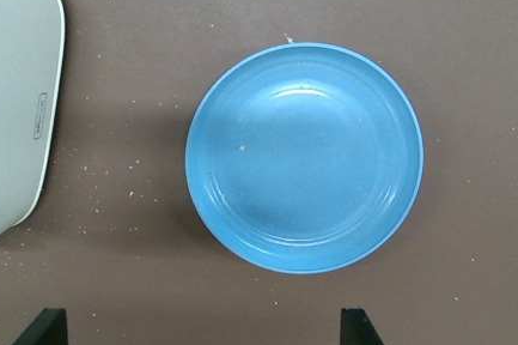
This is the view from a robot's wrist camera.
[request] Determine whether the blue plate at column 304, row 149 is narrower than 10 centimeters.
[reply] No.
